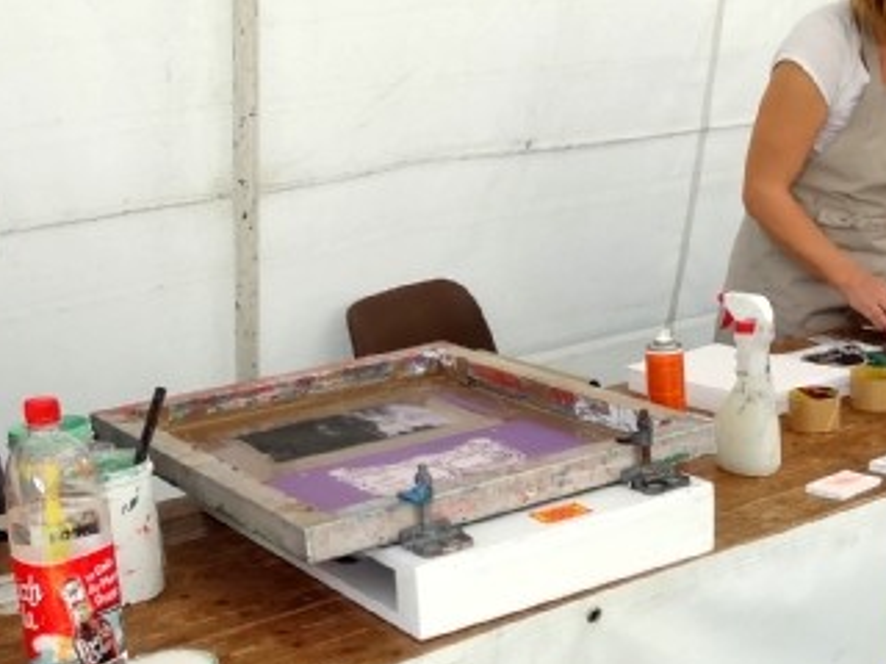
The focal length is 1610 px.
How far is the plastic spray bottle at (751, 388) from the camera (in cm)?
217.4
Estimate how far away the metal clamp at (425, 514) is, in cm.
169.0
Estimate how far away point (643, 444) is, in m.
1.880
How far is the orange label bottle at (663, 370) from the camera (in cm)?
210.7
